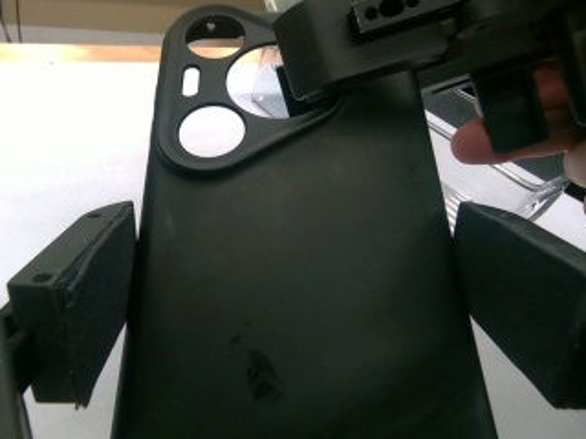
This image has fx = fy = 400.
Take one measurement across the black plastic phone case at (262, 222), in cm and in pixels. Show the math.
True size: about 7.0 cm
Edges: (141, 222), (445, 223)
Size in pixels = sqrt((445 - 141)^2 + (223 - 222)^2) = 304 px
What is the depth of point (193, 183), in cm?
9.3
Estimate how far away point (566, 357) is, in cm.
6.3
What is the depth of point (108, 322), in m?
0.078
